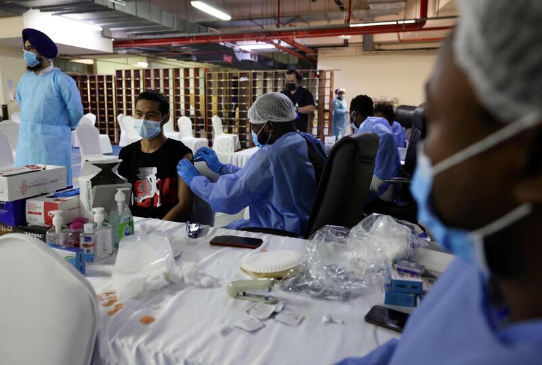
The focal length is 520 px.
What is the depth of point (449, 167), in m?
0.803
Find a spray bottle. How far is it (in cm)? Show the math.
Pixel: (120, 218)
Edge pixels: (116, 249), (122, 188)
Apparent size = sqrt((122 - 116)^2 + (249 - 188)^2) = 61 px
Real size ≈ 19.1 cm
Distance = focal length * real size / apparent size = 520 * 19.1 / 61 = 162.8 cm
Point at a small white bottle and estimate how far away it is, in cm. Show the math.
Pixel: (101, 235)
Edge pixels: (99, 207), (104, 256)
Apparent size = sqrt((104 - 99)^2 + (256 - 207)^2) = 49 px
Real size ≈ 14.3 cm
Distance = focal length * real size / apparent size = 520 * 14.3 / 49 = 151.8 cm
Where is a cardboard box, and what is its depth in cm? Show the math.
Pixel: (100, 186)
Edge pixels: (89, 219), (110, 159)
Apparent size = sqrt((110 - 89)^2 + (219 - 159)^2) = 64 px
Real size ≈ 19.9 cm
Distance = focal length * real size / apparent size = 520 * 19.9 / 64 = 161.7 cm
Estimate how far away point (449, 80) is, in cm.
78.8
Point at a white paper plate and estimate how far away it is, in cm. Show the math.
Pixel: (272, 262)
Edge pixels: (241, 266), (302, 258)
Apparent size = sqrt((302 - 241)^2 + (266 - 258)^2) = 62 px
Real size ≈ 16.6 cm
Distance = focal length * real size / apparent size = 520 * 16.6 / 62 = 139.2 cm
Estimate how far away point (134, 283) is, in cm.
129.8
